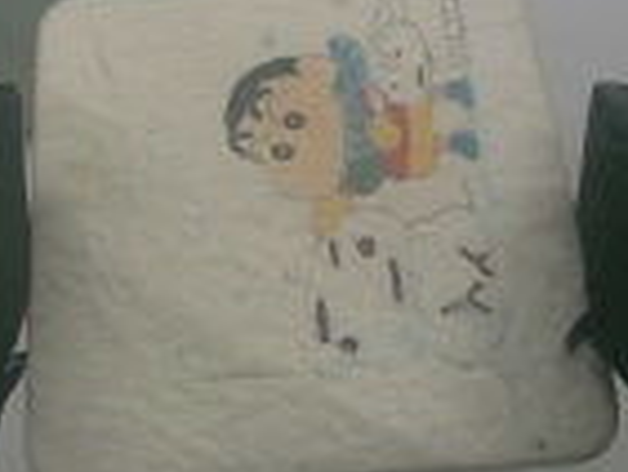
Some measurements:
Depth reading at the white square tile at column 305, row 233, in mm?
Answer: 93 mm
Let me know the depth of the spot at column 153, row 460. (Unit: mm)
Answer: 87 mm
Give the depth of the spot at column 398, row 451 relative to the camera. (Unit: mm)
Answer: 89 mm
Give me the depth of the spot at column 483, row 113. (Unit: mm)
Answer: 97 mm
Looking at this photo, what's the depth of the spot at column 287, row 24, in mm?
Answer: 98 mm
Distance of the white square tile at column 305, row 233 relative to the spot at column 358, row 327, in mm?
Answer: 10 mm
The spot at column 474, row 46 is how far from the camera, in mm?
Answer: 99 mm
